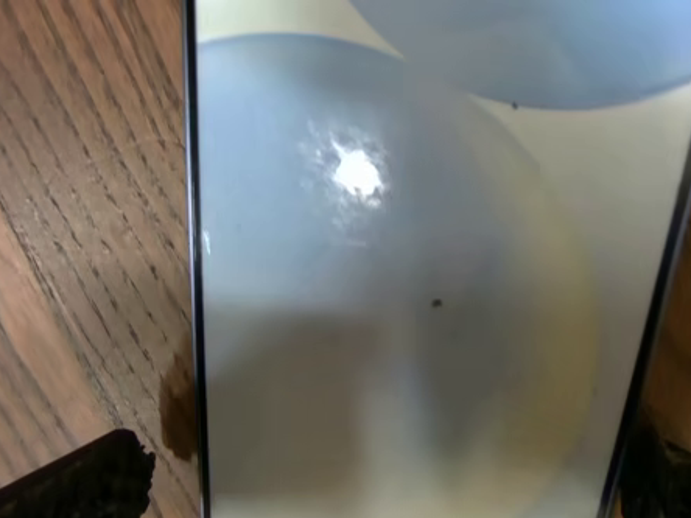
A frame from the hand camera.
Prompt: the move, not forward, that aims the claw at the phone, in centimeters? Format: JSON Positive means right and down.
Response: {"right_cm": 0.9, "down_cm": -5.7}

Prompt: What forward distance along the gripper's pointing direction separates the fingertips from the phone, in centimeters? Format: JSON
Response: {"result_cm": 0.9}

